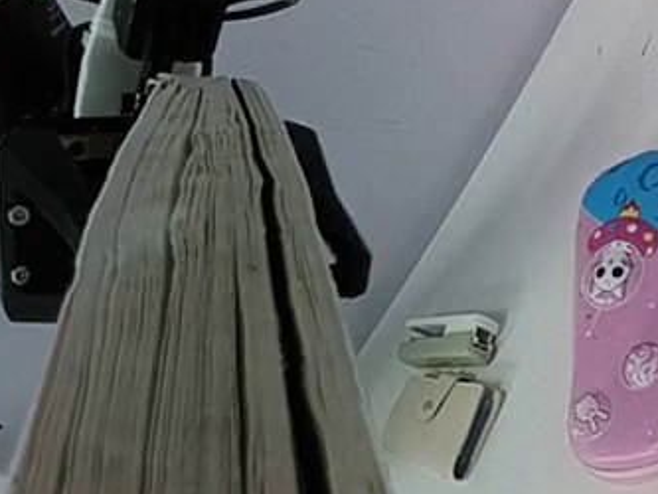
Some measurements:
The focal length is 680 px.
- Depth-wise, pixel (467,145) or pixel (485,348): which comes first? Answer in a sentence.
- Between pixel (485,348) and pixel (467,145), the nearer to the camera turns out to be pixel (485,348).
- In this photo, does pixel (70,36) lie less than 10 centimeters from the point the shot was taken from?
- no
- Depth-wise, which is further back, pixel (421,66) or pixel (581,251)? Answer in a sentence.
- For pixel (421,66) versus pixel (581,251), the deeper object is pixel (421,66).
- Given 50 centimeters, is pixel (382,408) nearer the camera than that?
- no
